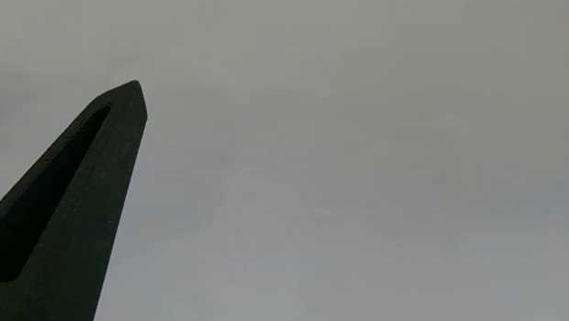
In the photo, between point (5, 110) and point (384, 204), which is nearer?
point (384, 204)

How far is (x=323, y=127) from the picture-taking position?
43.4 cm

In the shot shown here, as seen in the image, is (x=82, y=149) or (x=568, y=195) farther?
(x=568, y=195)

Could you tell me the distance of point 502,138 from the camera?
423 mm

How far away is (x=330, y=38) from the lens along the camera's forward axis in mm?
510

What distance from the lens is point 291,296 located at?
1.120 feet

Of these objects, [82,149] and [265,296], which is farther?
[265,296]

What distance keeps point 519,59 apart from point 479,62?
3.5cm

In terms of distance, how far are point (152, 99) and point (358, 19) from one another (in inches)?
7.88

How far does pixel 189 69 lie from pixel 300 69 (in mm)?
90

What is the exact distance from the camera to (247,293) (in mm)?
343

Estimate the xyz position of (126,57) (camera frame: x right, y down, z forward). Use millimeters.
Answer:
(-132, -87, 498)

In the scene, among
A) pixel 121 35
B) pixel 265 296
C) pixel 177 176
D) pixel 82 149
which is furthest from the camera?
pixel 121 35

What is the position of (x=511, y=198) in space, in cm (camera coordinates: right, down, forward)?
(15.1, 2.5, 38.4)

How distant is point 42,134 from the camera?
43.6 cm

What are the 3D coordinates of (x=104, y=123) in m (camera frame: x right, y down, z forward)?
(-0.032, -0.007, 0.108)

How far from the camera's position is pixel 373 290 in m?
0.343

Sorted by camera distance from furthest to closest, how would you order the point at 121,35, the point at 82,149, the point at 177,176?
the point at 121,35, the point at 177,176, the point at 82,149

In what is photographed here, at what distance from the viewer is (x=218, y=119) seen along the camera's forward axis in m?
0.442

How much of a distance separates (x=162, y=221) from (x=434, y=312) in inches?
6.84

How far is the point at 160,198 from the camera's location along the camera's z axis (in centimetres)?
39.2

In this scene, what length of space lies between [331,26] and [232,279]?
0.266 meters

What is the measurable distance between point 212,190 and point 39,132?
0.468 ft
